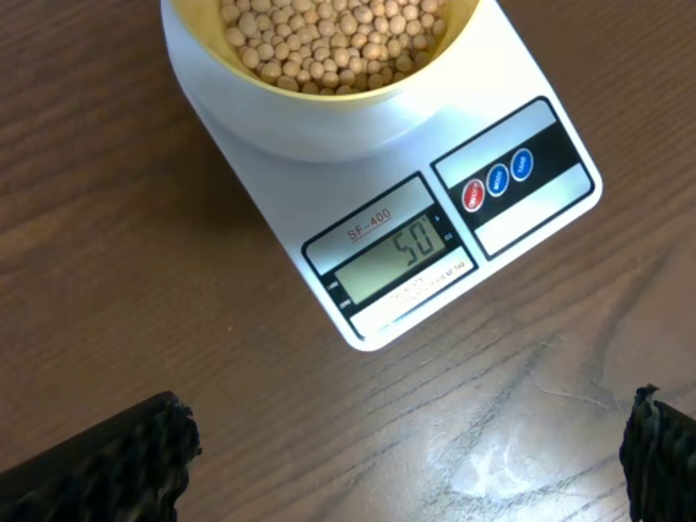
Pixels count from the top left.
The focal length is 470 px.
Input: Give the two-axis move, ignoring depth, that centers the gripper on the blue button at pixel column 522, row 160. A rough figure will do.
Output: 0.05 m to the right / 0.02 m up.
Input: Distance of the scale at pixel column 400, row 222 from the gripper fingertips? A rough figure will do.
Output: 0.14 m.
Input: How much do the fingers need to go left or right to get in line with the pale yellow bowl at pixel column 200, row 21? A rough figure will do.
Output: 0.07 m to the left.
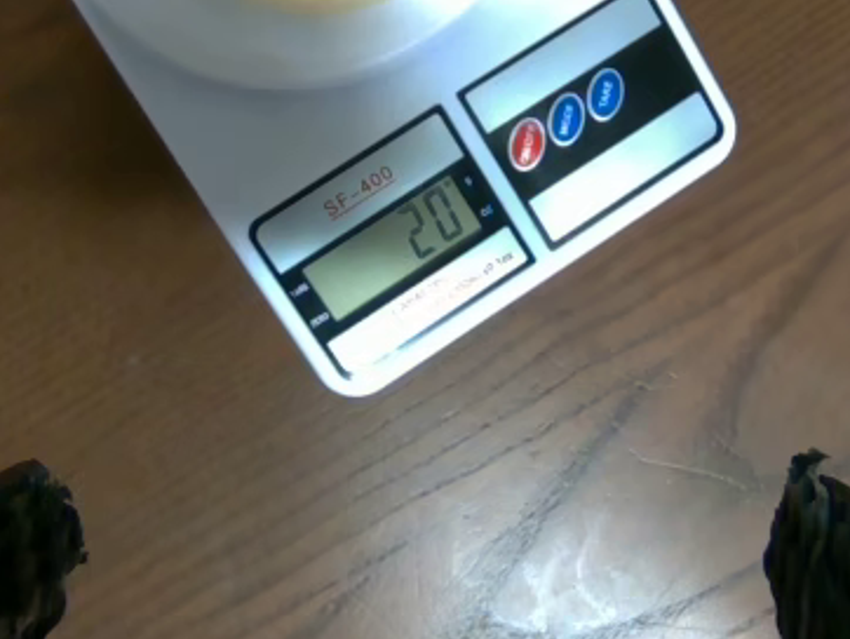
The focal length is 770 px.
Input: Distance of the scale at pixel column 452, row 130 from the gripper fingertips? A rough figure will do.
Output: 0.15 m.
